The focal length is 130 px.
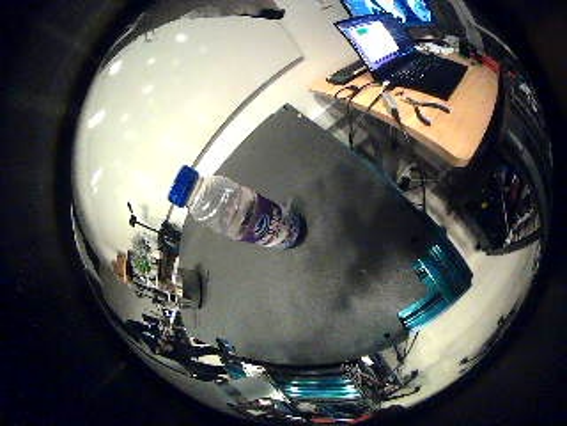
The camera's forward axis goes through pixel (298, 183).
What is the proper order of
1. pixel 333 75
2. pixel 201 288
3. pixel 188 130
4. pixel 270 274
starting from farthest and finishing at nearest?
pixel 188 130, pixel 333 75, pixel 201 288, pixel 270 274

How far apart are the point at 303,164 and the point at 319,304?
271 millimetres

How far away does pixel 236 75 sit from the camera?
1.685 ft

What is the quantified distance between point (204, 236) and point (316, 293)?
521mm

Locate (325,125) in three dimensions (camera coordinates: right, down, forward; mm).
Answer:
(116, -366, 830)

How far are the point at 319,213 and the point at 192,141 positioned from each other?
0.863 metres

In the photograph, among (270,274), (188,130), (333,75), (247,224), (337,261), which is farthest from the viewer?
(188,130)

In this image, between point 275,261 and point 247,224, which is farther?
point 275,261

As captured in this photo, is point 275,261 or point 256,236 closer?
point 256,236

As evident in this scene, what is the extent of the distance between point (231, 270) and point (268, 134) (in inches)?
20.14

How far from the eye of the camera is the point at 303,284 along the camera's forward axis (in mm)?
178

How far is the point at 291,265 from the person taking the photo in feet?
0.677

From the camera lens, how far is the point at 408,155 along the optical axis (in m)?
0.824

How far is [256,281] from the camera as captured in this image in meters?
0.226

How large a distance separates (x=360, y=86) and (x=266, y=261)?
1.848 feet

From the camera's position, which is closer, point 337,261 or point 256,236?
point 256,236

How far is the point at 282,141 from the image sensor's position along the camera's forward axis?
0.437 m

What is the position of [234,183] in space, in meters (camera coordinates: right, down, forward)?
(-0.080, 0.001, 0.141)

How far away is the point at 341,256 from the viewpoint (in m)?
0.173

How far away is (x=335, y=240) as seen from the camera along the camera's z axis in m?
0.189

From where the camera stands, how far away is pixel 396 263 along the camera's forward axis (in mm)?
132

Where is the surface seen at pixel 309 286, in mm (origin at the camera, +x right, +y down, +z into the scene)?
(3, 154, 173)

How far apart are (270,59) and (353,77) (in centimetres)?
41.6
